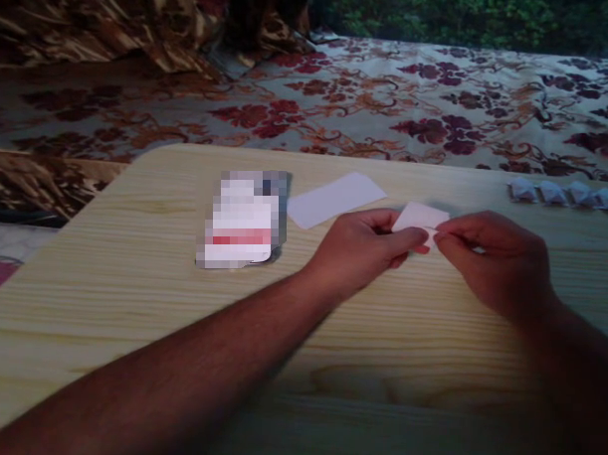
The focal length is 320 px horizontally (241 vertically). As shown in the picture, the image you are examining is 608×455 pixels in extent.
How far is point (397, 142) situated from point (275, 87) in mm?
448

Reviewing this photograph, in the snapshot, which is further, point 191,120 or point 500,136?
point 191,120

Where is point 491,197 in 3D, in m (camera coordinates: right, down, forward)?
(0.242, -0.048, 0.368)

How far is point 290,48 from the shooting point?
98.8 cm

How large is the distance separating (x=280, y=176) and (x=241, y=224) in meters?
0.088

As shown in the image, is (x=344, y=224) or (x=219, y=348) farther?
(x=344, y=224)

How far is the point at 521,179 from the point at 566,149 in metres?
0.460

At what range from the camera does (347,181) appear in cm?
40.8

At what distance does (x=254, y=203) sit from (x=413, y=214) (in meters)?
0.199

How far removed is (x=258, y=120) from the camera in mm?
804

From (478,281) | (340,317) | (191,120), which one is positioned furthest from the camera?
(191,120)

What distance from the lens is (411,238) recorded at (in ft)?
0.861

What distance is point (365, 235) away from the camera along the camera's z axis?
0.858 ft

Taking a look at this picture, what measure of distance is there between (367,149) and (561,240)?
1.604 feet

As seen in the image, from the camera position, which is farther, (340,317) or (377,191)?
(377,191)

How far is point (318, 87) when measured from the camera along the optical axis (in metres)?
0.887

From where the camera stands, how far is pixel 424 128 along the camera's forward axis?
0.733 metres

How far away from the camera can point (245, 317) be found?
257 millimetres

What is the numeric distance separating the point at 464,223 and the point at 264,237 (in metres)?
0.202

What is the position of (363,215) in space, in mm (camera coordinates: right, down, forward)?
(54, -14, 287)

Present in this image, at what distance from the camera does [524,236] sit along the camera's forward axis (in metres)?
0.220

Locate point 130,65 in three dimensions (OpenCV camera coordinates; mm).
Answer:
(-518, -656, 1018)

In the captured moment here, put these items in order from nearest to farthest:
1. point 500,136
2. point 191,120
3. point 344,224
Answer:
1. point 344,224
2. point 500,136
3. point 191,120
